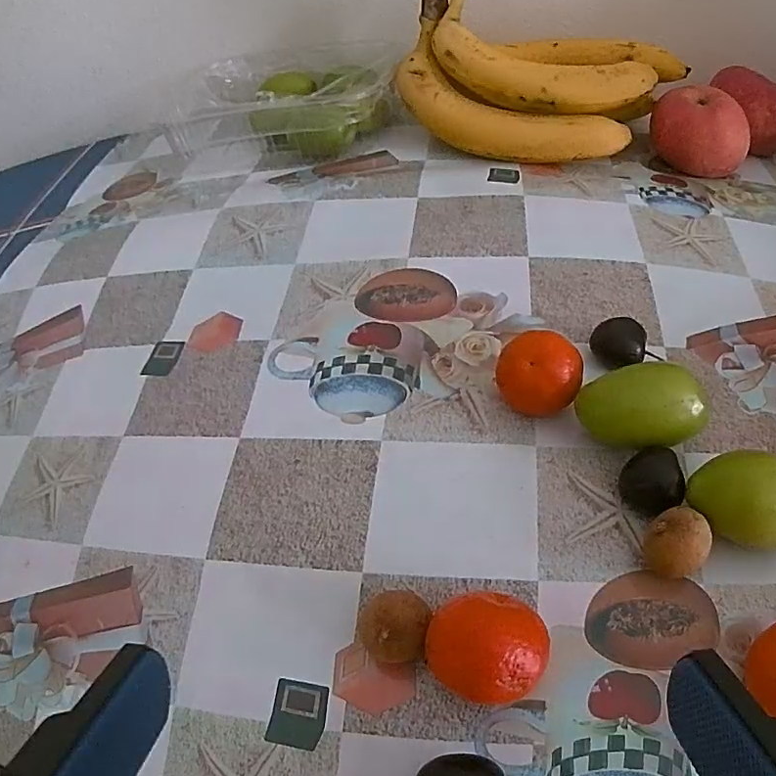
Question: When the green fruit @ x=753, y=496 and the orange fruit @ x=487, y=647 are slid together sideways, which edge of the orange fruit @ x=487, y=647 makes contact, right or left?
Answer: right

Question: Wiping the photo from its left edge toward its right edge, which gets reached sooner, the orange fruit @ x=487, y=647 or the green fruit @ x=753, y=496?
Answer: the orange fruit

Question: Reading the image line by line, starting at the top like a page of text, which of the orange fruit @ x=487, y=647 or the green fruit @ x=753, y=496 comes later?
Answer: the orange fruit

